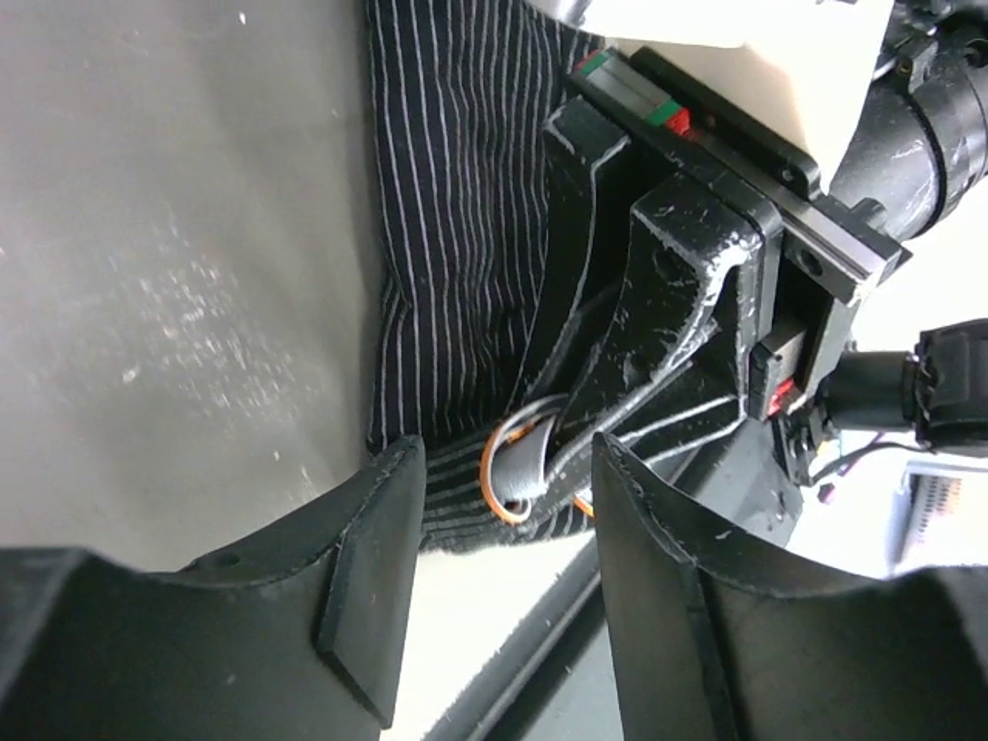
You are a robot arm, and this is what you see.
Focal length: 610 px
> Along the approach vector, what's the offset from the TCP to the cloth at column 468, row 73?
11.8 centimeters
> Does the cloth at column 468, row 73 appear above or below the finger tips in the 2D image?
above
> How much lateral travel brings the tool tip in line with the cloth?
left 1.3 centimeters
